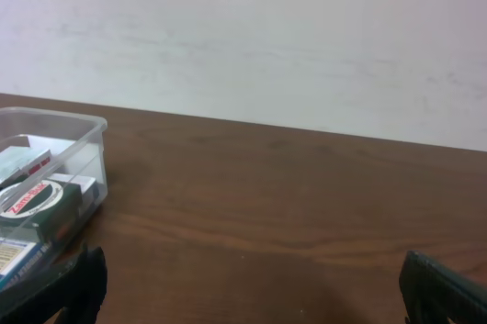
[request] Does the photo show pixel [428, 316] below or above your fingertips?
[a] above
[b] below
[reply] b
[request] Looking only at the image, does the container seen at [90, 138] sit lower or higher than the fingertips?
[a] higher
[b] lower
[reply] a
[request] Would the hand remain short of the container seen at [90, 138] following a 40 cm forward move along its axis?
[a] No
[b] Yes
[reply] a
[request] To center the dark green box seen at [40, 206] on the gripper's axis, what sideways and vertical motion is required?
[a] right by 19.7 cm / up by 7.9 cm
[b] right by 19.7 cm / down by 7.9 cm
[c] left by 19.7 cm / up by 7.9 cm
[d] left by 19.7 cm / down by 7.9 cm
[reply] d
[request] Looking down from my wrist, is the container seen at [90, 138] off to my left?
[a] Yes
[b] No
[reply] a
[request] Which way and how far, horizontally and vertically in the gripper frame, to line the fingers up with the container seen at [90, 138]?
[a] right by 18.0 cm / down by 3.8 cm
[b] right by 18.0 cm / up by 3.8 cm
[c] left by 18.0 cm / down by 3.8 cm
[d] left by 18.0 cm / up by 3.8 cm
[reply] c
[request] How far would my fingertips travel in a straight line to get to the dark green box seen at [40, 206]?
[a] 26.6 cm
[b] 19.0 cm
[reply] a
